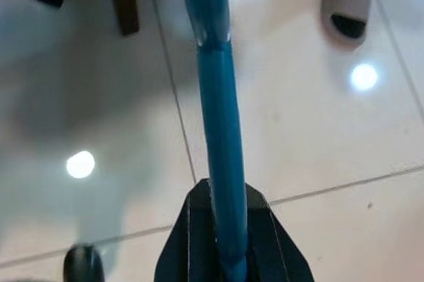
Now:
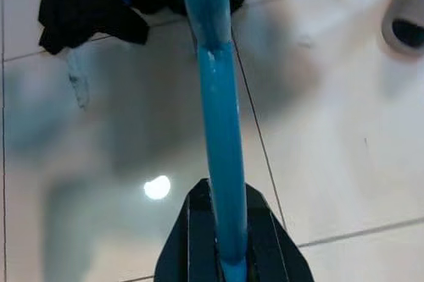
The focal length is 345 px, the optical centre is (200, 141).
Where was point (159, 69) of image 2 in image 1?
[77, 36]
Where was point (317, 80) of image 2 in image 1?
[237, 59]
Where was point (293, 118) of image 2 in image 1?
hidden
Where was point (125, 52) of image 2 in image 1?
[37, 15]
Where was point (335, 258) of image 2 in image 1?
hidden
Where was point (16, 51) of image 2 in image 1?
out of view
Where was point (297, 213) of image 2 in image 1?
hidden
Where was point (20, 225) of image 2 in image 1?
out of view
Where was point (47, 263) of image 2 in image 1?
out of view
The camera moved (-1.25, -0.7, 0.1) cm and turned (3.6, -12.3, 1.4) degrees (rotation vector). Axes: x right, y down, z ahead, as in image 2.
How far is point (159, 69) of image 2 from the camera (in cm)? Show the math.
Same point in image 1: (77, 36)
Lens distortion: small
With the camera's turn undone = (77, 36) rotated by (-3.6, 12.3, -1.4) degrees = (155, 66)
Shift in x = 155 − 159 = -4 px, too small to triangulate
Estimated depth ≈ 84.8 cm
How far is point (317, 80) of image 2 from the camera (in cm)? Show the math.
Same point in image 1: (237, 59)
Lens distortion: small
With the camera's turn undone = (237, 59) rotated by (-3.6, 12.3, -1.4) degrees = (312, 77)
Shift in x = 312 − 317 = -5 px, too small to triangulate
Estimated depth ≈ 80.2 cm
